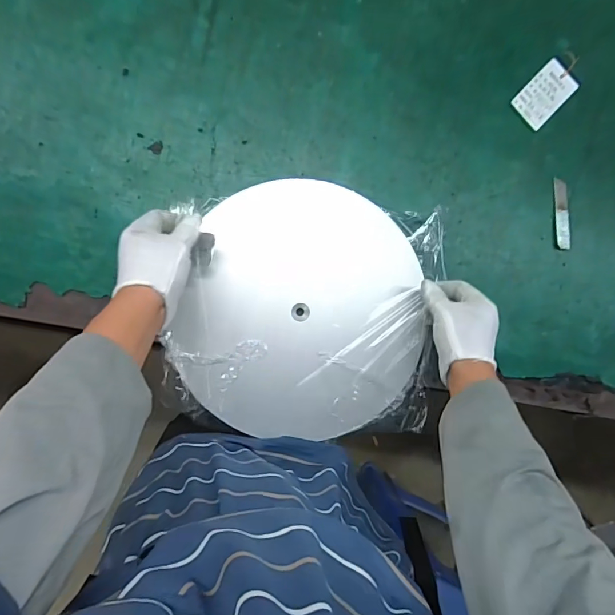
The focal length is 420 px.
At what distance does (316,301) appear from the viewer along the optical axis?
0.549 metres

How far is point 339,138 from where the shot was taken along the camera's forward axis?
546mm

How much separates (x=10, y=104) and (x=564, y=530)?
0.701 m

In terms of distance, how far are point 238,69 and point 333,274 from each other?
280 millimetres

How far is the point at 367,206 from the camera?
1.784ft

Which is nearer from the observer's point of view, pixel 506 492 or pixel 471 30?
pixel 506 492

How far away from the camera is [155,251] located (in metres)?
0.403

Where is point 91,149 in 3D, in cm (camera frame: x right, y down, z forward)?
(-26.2, -19.2, 51.4)

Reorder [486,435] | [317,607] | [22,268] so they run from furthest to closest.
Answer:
[22,268]
[486,435]
[317,607]

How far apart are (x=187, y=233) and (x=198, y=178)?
12.0 centimetres

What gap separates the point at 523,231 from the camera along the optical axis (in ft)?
1.898

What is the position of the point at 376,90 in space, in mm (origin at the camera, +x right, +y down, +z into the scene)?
(88, -277, 539)

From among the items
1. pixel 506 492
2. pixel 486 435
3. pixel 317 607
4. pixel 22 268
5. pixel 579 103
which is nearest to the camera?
pixel 317 607

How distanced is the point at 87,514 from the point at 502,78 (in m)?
0.657

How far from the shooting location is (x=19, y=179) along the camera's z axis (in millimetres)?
505

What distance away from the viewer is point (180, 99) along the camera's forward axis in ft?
1.720

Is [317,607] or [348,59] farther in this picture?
[348,59]

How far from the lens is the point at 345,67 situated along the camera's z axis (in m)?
0.536

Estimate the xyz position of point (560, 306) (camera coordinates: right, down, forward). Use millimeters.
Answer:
(352, -1, 589)

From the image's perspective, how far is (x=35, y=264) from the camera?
51.0 cm

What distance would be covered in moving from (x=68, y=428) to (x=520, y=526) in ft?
1.122

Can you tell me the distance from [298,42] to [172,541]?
0.563 metres

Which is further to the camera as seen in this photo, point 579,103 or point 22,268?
point 579,103
